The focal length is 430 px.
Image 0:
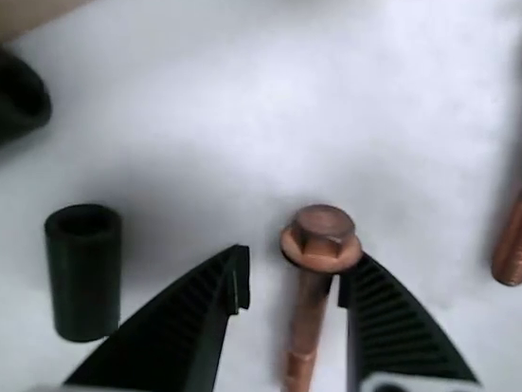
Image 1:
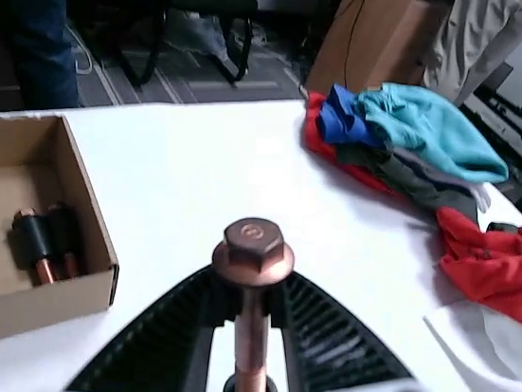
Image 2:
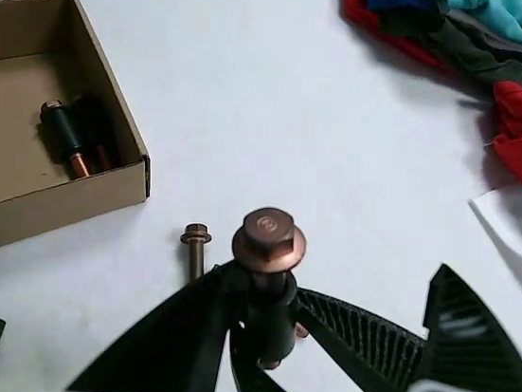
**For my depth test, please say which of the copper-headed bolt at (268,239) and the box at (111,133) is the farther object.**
the box

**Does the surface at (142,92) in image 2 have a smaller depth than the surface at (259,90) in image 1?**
yes

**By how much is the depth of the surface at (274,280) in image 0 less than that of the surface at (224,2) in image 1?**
54.7 inches

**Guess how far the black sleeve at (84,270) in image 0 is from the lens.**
about 4.2 inches

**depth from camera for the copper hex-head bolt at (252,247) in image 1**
about 4.3 inches

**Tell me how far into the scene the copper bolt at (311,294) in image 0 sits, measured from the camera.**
about 4.5 inches

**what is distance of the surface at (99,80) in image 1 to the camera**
about 64.2 inches

